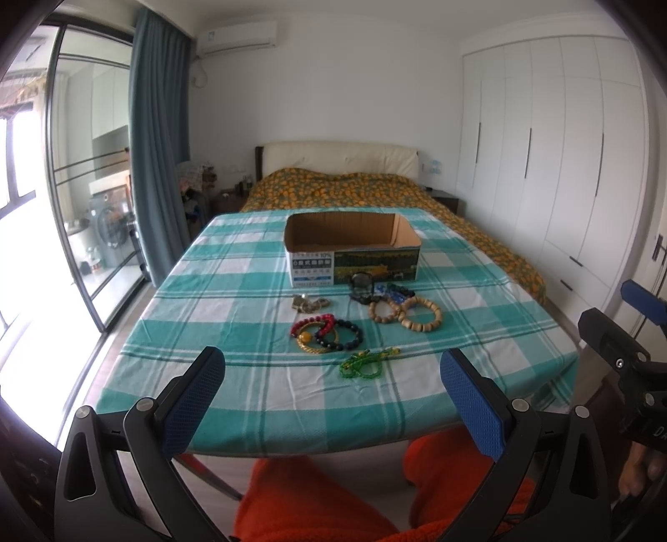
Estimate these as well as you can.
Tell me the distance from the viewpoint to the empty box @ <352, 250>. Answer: 0.49 meters
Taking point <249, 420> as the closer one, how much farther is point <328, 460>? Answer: 0.55 meters
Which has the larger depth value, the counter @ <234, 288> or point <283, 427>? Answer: the counter @ <234, 288>
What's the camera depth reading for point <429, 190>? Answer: 2.77 meters
